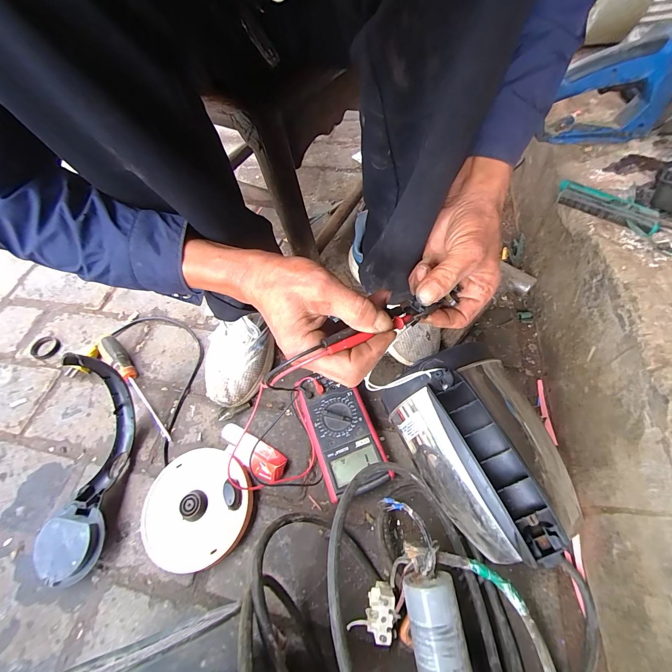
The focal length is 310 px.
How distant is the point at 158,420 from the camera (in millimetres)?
492

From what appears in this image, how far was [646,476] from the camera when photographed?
29.9 cm

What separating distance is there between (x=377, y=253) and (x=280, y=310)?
19.4 centimetres

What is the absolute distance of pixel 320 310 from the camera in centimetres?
23.2

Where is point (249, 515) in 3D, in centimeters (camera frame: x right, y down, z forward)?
(-11.6, 24.2, 41.3)

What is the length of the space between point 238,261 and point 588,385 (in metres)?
0.439

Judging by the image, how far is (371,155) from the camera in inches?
12.10

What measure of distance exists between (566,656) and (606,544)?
125 millimetres

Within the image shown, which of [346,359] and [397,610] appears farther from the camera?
[397,610]

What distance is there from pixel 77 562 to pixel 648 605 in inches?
24.83

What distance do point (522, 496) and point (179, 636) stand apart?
375 mm

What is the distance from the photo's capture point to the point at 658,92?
44.7 centimetres

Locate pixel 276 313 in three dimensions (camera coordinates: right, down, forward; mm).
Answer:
(-46, -17, 236)

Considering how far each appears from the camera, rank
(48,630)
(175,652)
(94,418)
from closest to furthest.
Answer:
(175,652), (48,630), (94,418)

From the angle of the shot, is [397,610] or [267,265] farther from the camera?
[397,610]

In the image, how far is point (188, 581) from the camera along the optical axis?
0.395m

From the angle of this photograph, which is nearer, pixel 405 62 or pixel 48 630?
pixel 405 62

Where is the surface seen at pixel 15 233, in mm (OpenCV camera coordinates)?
(-248, -79, 237)

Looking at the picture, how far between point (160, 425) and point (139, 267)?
1.082 ft

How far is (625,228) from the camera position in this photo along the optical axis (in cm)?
41.5

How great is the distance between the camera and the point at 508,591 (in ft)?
1.075

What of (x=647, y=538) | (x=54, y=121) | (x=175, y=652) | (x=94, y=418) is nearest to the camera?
(x=54, y=121)

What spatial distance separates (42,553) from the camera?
403 mm
